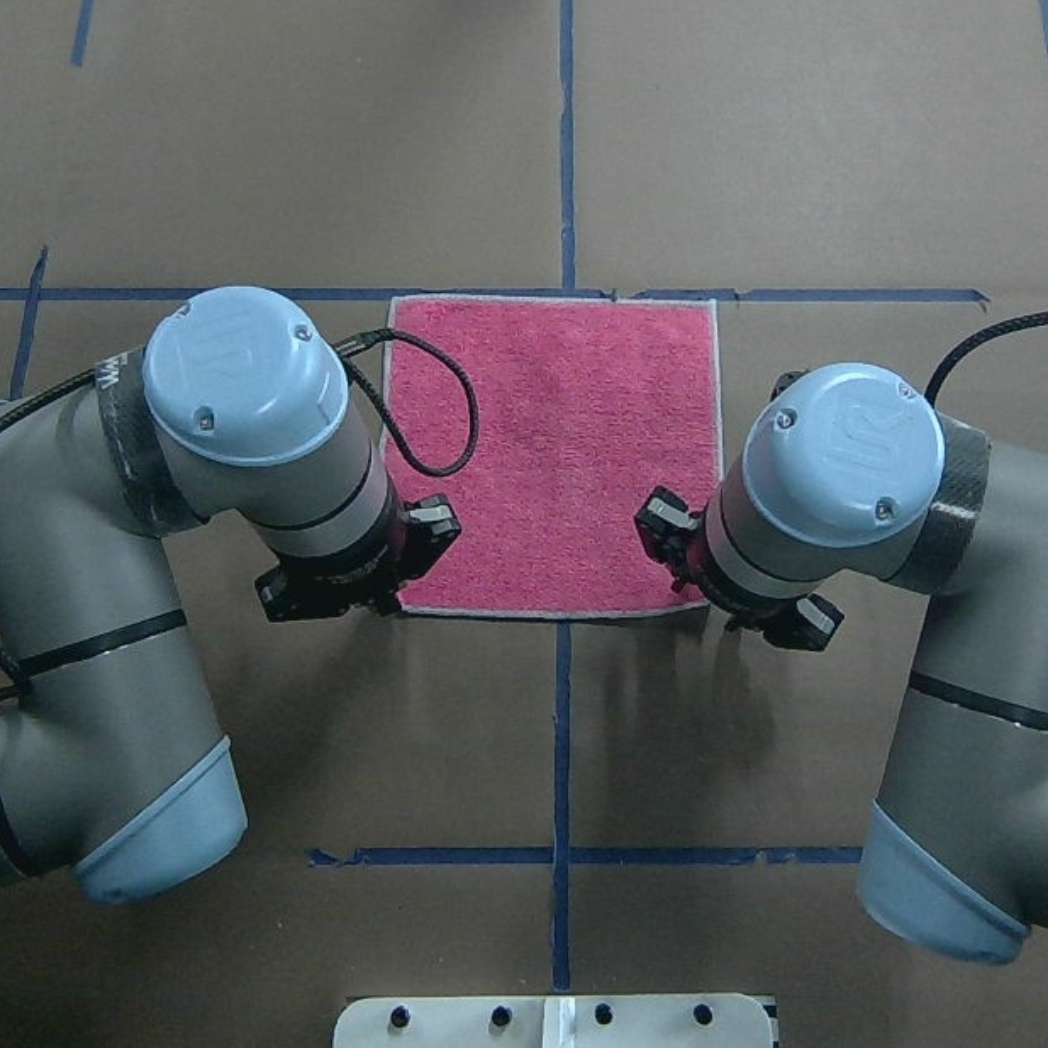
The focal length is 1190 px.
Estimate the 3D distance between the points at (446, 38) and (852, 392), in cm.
62.0
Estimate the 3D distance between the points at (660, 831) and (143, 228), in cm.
58.9
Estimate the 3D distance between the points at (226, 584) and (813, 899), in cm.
44.1
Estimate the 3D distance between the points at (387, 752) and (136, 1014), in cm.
21.0
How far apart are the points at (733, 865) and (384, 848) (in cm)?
22.3
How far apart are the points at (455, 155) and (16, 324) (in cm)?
35.6
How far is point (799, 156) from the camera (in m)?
0.939
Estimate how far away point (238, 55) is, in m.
0.974
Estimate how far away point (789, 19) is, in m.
0.988
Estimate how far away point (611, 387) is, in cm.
86.8
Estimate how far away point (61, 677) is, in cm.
49.4
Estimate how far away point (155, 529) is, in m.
0.529
